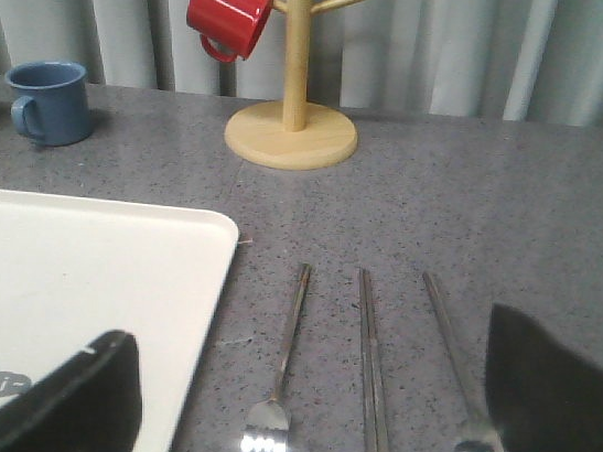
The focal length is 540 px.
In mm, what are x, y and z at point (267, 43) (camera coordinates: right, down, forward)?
(-42, -223, 663)

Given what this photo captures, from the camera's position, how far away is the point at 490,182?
0.55 m

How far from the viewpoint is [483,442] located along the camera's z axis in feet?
1.03

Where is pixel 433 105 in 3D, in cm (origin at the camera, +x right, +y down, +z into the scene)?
(16.6, -15.2, 68.0)

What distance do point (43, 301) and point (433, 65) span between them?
502 mm

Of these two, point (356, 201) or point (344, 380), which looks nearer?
point (344, 380)

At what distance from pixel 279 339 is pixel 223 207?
0.16m

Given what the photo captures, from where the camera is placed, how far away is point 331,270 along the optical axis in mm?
430

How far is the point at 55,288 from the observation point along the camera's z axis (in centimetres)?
39.7

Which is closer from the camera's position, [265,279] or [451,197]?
[265,279]

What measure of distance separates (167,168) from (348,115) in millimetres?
242

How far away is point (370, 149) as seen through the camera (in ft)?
1.96

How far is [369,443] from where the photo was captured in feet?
1.01

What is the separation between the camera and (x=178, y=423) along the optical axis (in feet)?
1.02

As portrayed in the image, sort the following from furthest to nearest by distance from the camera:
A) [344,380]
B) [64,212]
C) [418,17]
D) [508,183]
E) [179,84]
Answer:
[179,84] → [418,17] → [508,183] → [64,212] → [344,380]

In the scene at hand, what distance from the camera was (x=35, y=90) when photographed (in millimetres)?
526

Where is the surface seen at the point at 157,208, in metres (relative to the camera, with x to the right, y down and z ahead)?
(-0.123, -0.015, 0.464)

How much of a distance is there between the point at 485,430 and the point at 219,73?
54.2 cm

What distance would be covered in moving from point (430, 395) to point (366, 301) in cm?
8.5

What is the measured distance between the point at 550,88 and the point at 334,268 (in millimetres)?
421

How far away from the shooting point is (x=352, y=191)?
0.53 m

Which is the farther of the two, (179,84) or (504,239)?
(179,84)

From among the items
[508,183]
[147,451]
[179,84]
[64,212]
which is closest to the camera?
[147,451]
